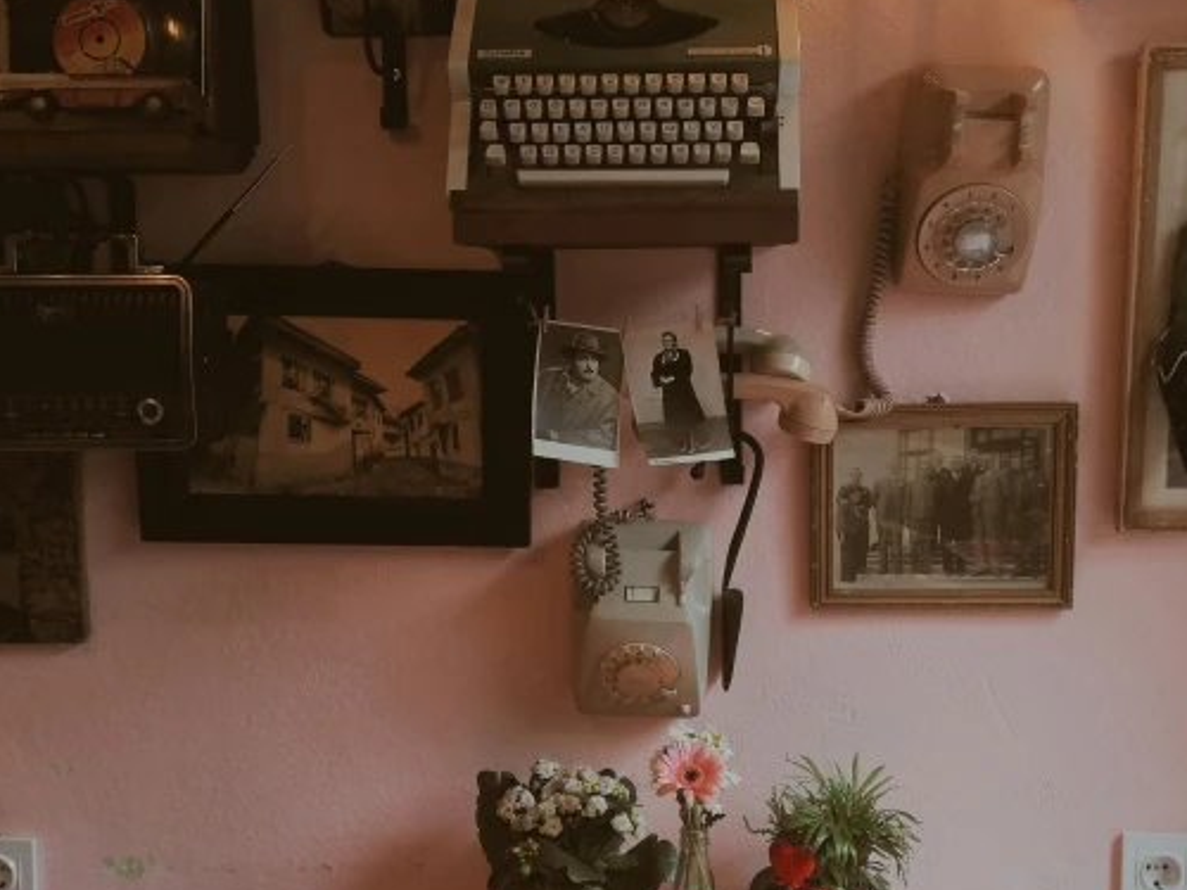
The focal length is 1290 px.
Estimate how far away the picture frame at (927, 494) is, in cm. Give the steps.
Opposite edges: (810, 506), (1076, 506)
Actual size across the view ≈ 30.6 cm
Size in pixels = 1076 - 810 = 266 px
Distance from the camera = focal length * actual size / size in pixels = 1290 * 30.6 / 266 = 148.4 cm
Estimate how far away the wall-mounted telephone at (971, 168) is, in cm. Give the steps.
Opposite edges: (980, 66), (965, 300)
Actual size across the view ≈ 25.0 cm
Size in pixels = sqrt((980 - 965)^2 + (300 - 66)^2) = 234 px
Distance from the camera = focal length * actual size / size in pixels = 1290 * 25.0 / 234 = 137.8 cm
